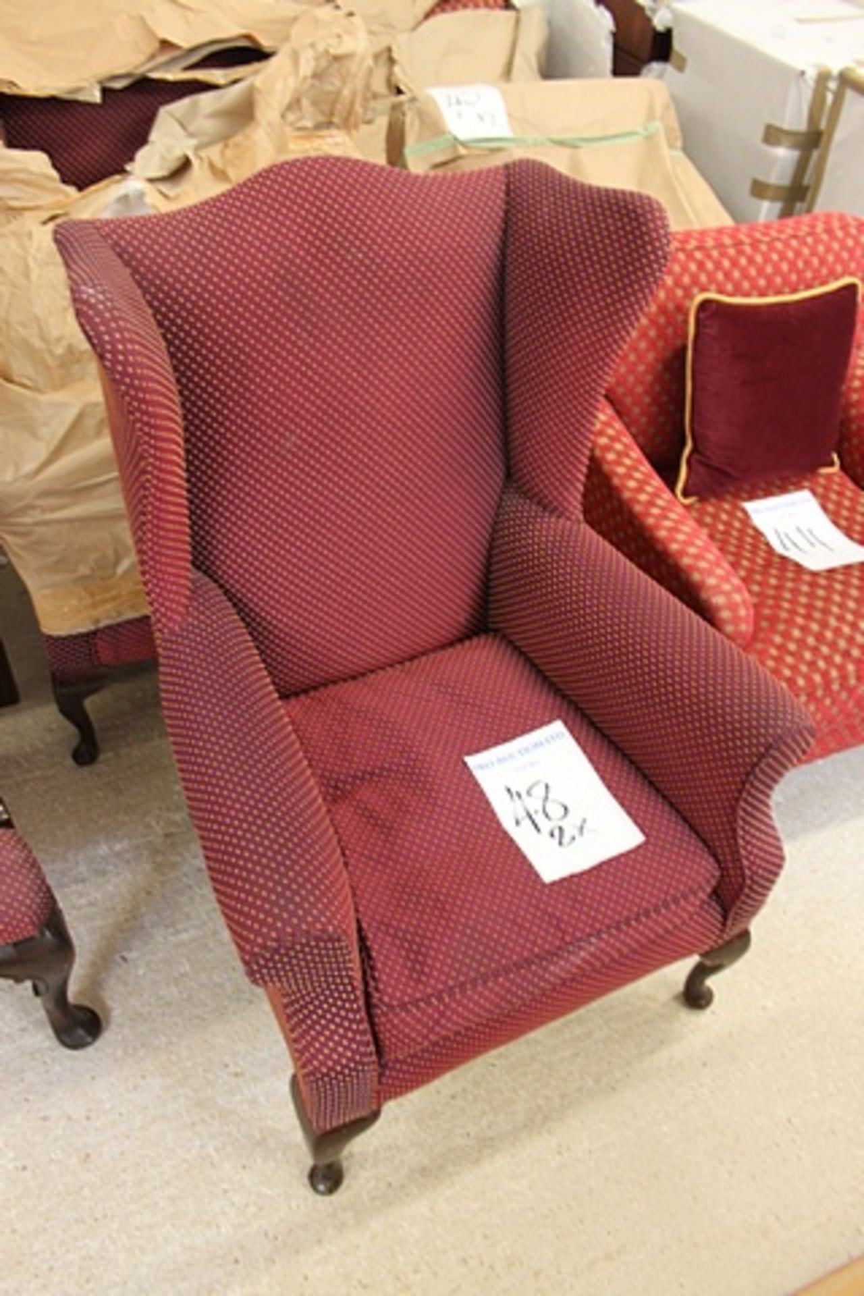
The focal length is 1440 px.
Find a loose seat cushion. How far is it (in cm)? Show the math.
Pixel: (462, 853)
Edge pixels: (360, 678), (562, 1008)
Apparent size = √((562 − 360)² + (1008 − 678)²) = 387 px
True size ≈ 44.2 cm
Distance from the camera = focal length × true size / apparent size = 1440 × 44.2 / 387 = 164.5 cm
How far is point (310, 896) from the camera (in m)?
1.45
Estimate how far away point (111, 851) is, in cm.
208.2
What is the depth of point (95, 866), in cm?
206.1
